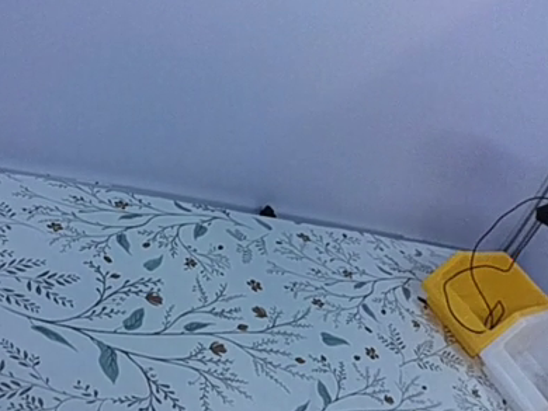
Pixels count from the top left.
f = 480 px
(1) Need the closer of pixel x=31, y=163 and pixel x=292, y=397 to the camera.
Solution: Pixel x=292, y=397
(2) Depth check: is pixel x=152, y=42 in front of pixel x=486, y=62 from the camera's point of view?
Solution: Yep
(3) Compute the depth of pixel x=329, y=133 in camera coordinates. Don't use digits.
Solution: Sixty-three centimetres
(4) camera to pixel x=274, y=229 distance pls
Don't use digits.
Solution: Sixty-one centimetres
(5) please estimate depth for pixel x=41, y=401
Don't use digits.
Solution: Twenty-eight centimetres
